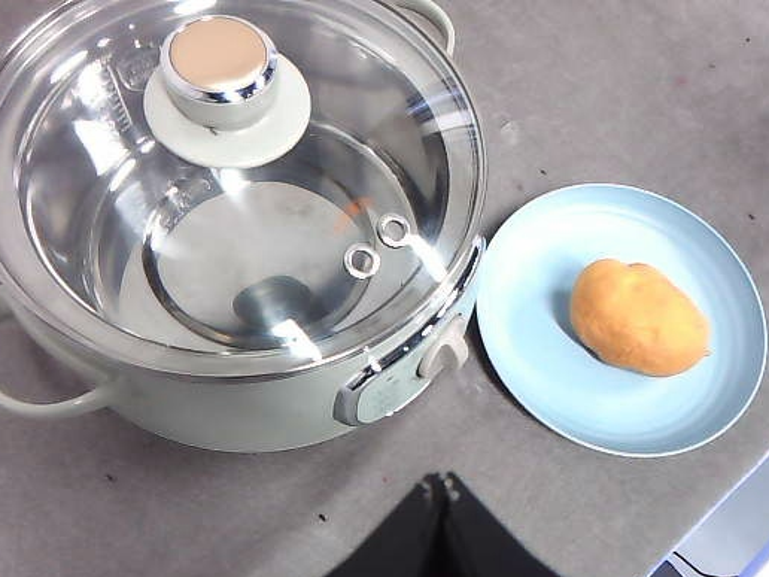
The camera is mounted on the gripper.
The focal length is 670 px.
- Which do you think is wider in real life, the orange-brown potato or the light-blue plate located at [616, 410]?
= light-blue plate
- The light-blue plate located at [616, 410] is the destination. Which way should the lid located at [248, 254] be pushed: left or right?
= right
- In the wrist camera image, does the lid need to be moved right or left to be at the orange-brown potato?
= right
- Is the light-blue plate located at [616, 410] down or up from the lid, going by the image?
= down
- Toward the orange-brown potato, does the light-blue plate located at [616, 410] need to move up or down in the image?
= up
